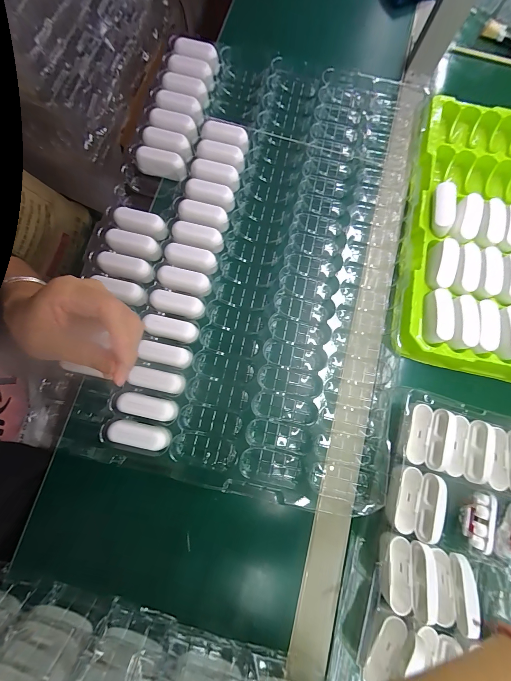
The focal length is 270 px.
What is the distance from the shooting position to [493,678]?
17.0cm

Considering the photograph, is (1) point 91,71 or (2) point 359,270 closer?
(2) point 359,270

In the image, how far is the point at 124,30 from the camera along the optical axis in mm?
682

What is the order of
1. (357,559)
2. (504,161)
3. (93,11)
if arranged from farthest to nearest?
1. (93,11)
2. (504,161)
3. (357,559)

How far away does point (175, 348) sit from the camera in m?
0.311

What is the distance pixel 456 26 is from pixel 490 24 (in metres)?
0.122

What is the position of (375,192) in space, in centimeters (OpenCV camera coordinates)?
(16.9, -20.7, 37.9)

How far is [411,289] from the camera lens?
33.8cm

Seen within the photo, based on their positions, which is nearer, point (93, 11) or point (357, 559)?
point (357, 559)

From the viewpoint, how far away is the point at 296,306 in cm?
34.9

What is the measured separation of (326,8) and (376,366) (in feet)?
2.796

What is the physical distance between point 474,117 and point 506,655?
1.973ft

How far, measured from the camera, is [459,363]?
0.336 meters

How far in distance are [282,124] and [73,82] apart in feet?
1.745

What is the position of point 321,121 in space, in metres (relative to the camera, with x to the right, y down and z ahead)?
(0.096, -0.318, 0.394)

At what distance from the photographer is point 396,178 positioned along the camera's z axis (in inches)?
15.06

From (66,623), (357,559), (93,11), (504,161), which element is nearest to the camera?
(66,623)

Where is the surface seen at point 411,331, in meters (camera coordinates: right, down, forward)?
(0.189, -0.011, 0.328)

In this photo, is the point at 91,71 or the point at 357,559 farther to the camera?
the point at 91,71

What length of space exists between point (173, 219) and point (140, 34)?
2.672ft

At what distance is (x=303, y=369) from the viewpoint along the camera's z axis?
1.088 feet

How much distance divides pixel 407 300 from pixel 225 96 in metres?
0.389

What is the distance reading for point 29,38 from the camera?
0.474 m
